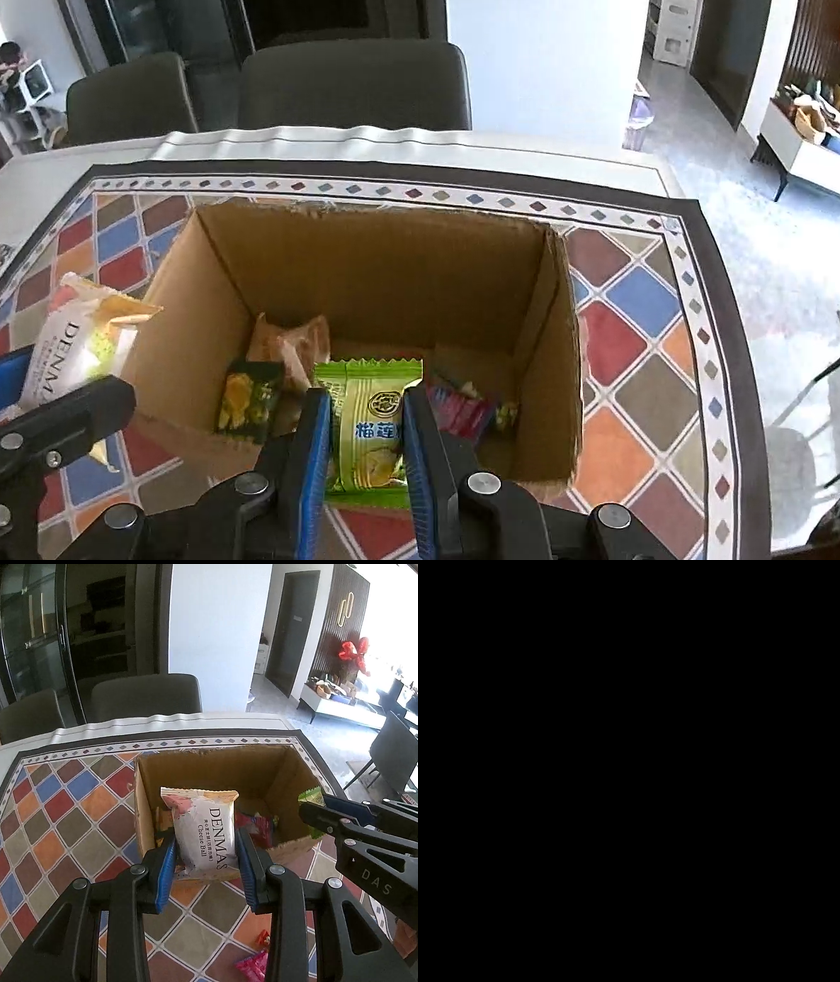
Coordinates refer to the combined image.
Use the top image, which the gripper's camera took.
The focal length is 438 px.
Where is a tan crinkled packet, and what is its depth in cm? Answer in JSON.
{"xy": [293, 345], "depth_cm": 31.7}
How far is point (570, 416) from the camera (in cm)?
16.6
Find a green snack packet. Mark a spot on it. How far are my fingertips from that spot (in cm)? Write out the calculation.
Where the fingertips would meet: at (368, 403), depth ≈ 12.9 cm
Green snack packet: at (368, 418), depth ≈ 11.1 cm
Forward = object depth − fingertip depth = 11.1 − 12.9 = -1.8 cm
Right of the fingertips ≈ 0.0 cm
Down from the fingertips ≈ -0.1 cm
Straight-line distance = √(forward² + right² + down²) = √((-1.8)² + 0.0² + (-0.1)²) = 1.8 cm
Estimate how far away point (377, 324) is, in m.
0.34
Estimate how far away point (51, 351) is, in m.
0.12
